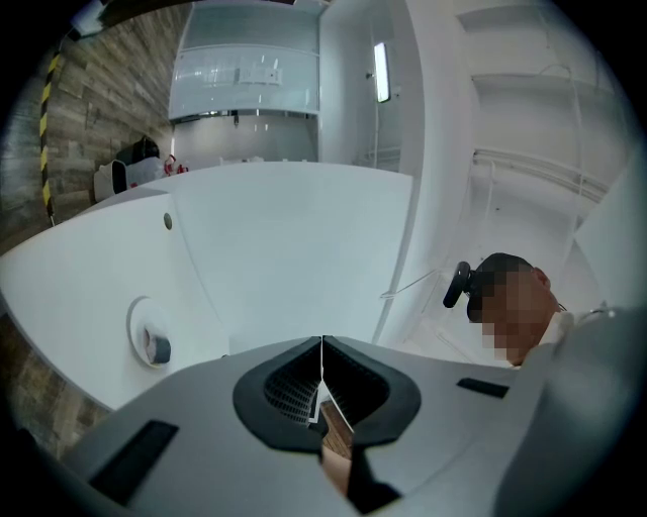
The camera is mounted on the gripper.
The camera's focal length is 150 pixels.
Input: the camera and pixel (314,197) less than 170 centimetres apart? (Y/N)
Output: Y
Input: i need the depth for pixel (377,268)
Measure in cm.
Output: 119.1 centimetres
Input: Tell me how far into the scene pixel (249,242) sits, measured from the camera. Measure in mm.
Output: 663 millimetres
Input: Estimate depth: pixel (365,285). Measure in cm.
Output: 120.8 centimetres
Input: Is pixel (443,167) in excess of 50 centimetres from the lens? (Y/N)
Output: Y
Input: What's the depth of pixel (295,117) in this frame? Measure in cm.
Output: 217.7 centimetres
